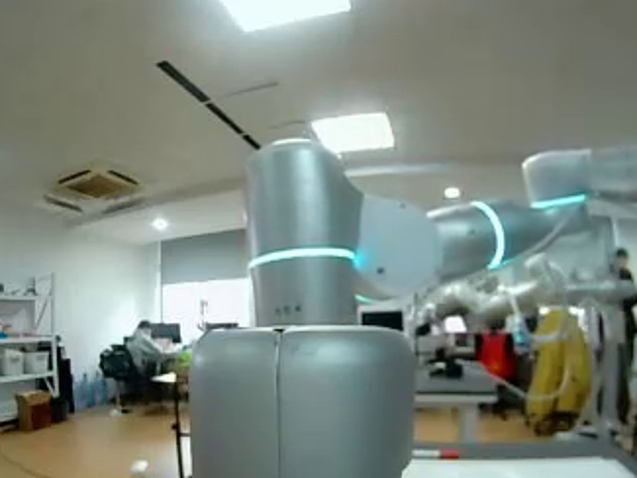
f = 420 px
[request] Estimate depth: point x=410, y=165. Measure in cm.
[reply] 406.4 cm.
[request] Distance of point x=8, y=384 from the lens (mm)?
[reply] 3444 mm.
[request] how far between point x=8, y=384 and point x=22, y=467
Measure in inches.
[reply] 69.1 in.
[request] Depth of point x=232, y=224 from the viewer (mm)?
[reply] 5471 mm.
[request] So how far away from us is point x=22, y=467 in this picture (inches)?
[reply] 85.3 in.
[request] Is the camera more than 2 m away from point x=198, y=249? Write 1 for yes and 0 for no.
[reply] 1
